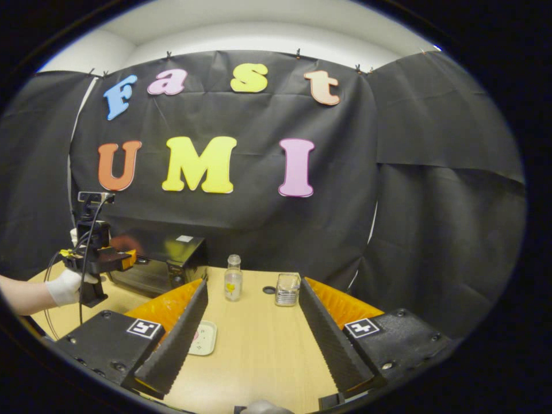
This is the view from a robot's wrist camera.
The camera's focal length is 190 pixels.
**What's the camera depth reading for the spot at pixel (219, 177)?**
75.5 centimeters.

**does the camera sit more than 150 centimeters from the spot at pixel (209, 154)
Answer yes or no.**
No.

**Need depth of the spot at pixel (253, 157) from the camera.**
76.5 centimeters.

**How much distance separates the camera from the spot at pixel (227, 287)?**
49.9 centimeters.

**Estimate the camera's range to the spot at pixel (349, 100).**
75.9 centimeters.

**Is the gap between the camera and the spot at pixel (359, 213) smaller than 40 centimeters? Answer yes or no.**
No.

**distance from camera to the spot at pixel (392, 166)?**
71.5 centimeters.

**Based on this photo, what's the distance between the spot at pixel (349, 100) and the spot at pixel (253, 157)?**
64.3 centimeters.

